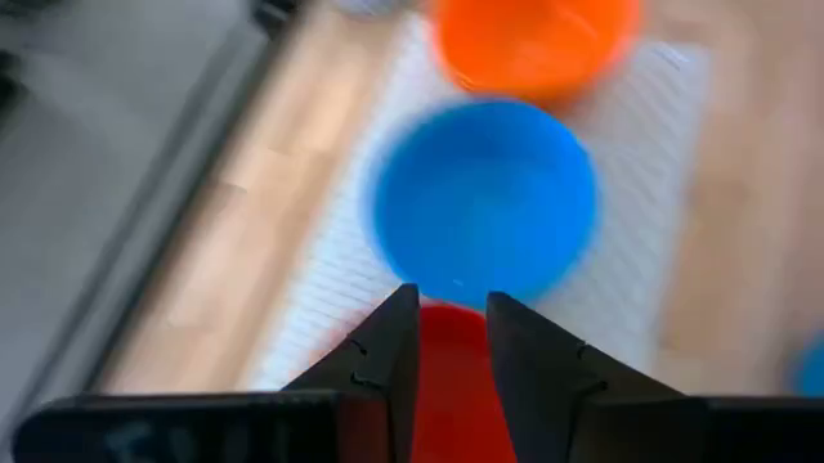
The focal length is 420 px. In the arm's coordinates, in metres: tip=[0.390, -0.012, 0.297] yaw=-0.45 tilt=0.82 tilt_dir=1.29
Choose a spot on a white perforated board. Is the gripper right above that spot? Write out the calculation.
White perforated board: at (650, 167)
Spot straight below the gripper: (477, 372)
Offset right in the picture ≈ 0.170 m
Offset up in the picture ≈ 0.201 m
Picture right, in the arm's axes = (cos(yaw), sin(yaw)) = (cos(-0.45), sin(-0.45)) = (0.900, -0.435)
Picture up, in the arm's axes = (-sin(yaw), cos(yaw)) = (0.435, 0.900)
Move = offset right × picture right + offset up × picture up = 0.170 × (0.900, -0.435) + 0.201 × (0.435, 0.900) = (0.240, 0.107) m
Goal = tip + move = (0.390, -0.012) + (0.240, 0.107) = (0.630, 0.095) m
Distance to move = √(0.240² + 0.107²) = 0.263 m
Lined up (within 0.02 m)? 0.263 ≥ 0.02, so no
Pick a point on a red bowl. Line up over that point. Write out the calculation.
Red bowl: at (449, 385)
Spot straight below the gripper: (477, 372)
Offset right in the picture ≈ -0.015 m
Offset up in the picture ≈ -0.005 m
Picture right, in the arm's axes = (cos(yaw), sin(yaw)) = (cos(-0.45), sin(-0.45)) = (0.900, -0.435)
Picture up, in the arm's axes = (-sin(yaw), cos(yaw)) = (0.435, 0.900)
Move = offset right × picture right + offset up × picture up = -0.015 × (0.900, -0.435) + (-0.005) × (0.435, 0.900) = (-0.016, 0.002) m
Goal = tip + move = (0.390, -0.012) + (-0.016, 0.002) = (0.374, -0.010) m
Distance to move = √((-0.016)² + 0.002²) = 0.016 m
Lined up before the move (within 0.02 m)? 0.016 < 0.02, so yes
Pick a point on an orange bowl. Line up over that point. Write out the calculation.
Orange bowl: at (534, 46)
Spot straight below the gripper: (477, 372)
Offset right in the picture ≈ 0.055 m
Offset up in the picture ≈ 0.219 m
Picture right, in the arm's axes = (cos(yaw), sin(yaw)) = (cos(-0.45), sin(-0.45)) = (0.900, -0.435)
Picture up, in the arm's axes = (-sin(yaw), cos(yaw)) = (0.435, 0.900)
Move = offset right × picture right + offset up × picture up = 0.055 × (0.900, -0.435) + 0.219 × (0.435, 0.900) = (0.145, 0.173) m
Goal = tip + move = (0.390, -0.012) + (0.145, 0.173) = (0.535, 0.161) m
Distance to move = √(0.145² + 0.173²) = 0.226 m
Lined up before the move (within 0.02 m)? 0.226 ≥ 0.02, so no
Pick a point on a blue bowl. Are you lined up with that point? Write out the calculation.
Blue bowl: at (486, 203)
Spot straight below the gripper: (477, 372)
Offset right in the picture ≈ 0.011 m
Offset up in the picture ≈ 0.103 m
Picture right, in the arm's axes = (cos(yaw), sin(yaw)) = (cos(-0.45), sin(-0.45)) = (0.900, -0.435)
Picture up, in the arm's axes = (-sin(yaw), cos(yaw)) = (0.435, 0.900)
Move = offset right × picture right + offset up × picture up = 0.011 × (0.900, -0.435) + 0.103 × (0.435, 0.900) = (0.055, 0.088) m
Goal = tip + move = (0.390, -0.012) + (0.055, 0.088) = (0.445, 0.076) m
Distance to move = √(0.055² + 0.088²) = 0.104 m
Lined up (within 0.02 m)? 0.104 ≥ 0.02, so no
